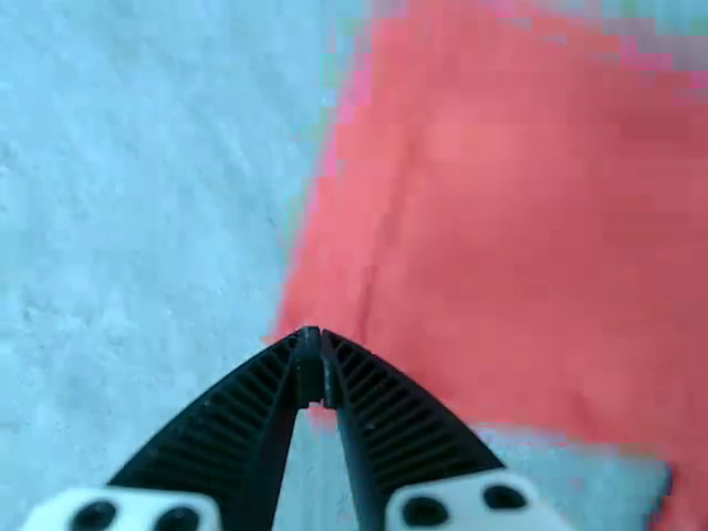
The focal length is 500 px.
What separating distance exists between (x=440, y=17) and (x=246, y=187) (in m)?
0.081

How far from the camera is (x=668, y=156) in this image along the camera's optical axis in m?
0.167

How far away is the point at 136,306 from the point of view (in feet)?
0.609

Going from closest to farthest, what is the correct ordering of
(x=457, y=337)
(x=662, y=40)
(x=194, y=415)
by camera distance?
(x=194, y=415), (x=662, y=40), (x=457, y=337)

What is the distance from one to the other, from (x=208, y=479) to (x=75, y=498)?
1.9 cm

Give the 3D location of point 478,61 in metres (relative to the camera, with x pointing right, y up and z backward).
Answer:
(0.042, 0.061, -0.156)

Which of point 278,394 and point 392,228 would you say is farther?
point 392,228

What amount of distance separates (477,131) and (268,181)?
71 millimetres

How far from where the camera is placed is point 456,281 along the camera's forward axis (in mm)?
182

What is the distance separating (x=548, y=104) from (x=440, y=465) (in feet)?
0.406

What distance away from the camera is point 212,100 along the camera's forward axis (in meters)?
0.160

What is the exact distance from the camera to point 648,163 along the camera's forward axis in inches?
6.61

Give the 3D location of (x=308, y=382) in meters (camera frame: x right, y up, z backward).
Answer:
(-0.008, -0.029, -0.118)

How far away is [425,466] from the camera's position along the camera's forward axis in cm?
8.4

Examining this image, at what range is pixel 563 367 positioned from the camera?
195 mm

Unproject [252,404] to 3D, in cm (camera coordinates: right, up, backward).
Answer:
(-1.8, -2.9, -10.1)

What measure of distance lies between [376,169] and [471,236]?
0.135 ft

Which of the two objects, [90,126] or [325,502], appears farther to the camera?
[325,502]

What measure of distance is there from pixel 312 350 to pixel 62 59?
0.395 ft

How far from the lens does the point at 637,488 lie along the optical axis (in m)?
0.218

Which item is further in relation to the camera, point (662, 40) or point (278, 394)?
point (662, 40)

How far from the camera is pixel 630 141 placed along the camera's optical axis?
0.165 meters

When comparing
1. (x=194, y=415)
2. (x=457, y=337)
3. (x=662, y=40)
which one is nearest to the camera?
(x=194, y=415)
